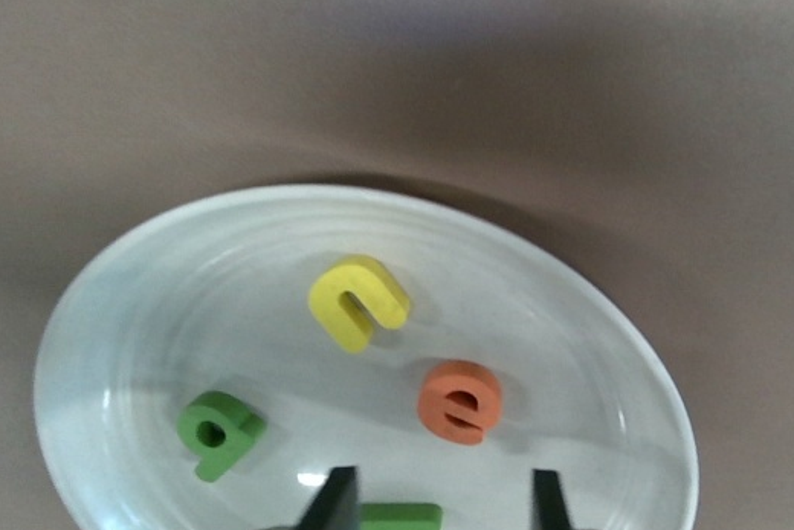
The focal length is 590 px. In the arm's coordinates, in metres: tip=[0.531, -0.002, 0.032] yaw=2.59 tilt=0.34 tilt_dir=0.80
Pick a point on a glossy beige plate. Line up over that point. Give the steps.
Glossy beige plate: pixel (605, 347)
Spot straight below the gripper: (456, 445)
Offset right in the picture ≈ 0.043 m
Offset up in the picture ≈ 0.038 m
Picture right, in the arm's axes = (cos(yaw), sin(yaw)) = (cos(2.59), sin(2.59)) = (-0.852, 0.524)
Picture up, in the arm's axes = (-sin(yaw), cos(yaw)) = (-0.524, -0.852)
Move = offset right × picture right + offset up × picture up = 0.043 × (-0.852, 0.524) + 0.038 × (-0.524, -0.852) = (-0.057, -0.010) m
Goal = tip + move = (0.531, -0.002) + (-0.057, -0.010) = (0.474, -0.012) m
Length of the move = √((-0.057)² + (-0.010)²) = 0.058 m
Lined up before the move (within 0.02 m)? 0.058 ≥ 0.02, so no
